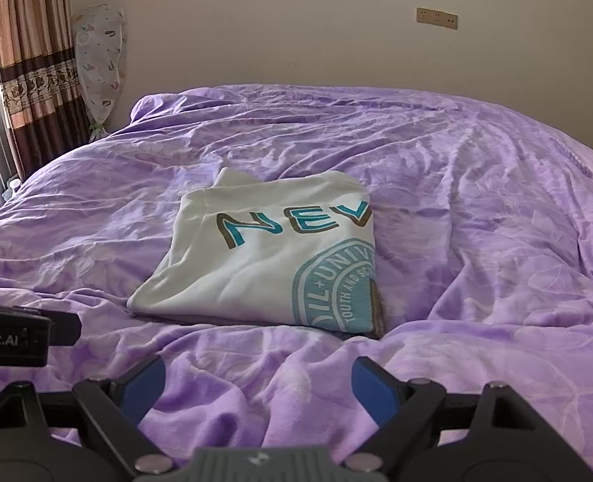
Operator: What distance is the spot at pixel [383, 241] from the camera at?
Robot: about 45.2 cm
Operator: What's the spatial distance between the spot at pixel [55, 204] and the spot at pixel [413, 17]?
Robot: about 205.7 cm
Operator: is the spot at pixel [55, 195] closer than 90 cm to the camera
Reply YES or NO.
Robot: YES
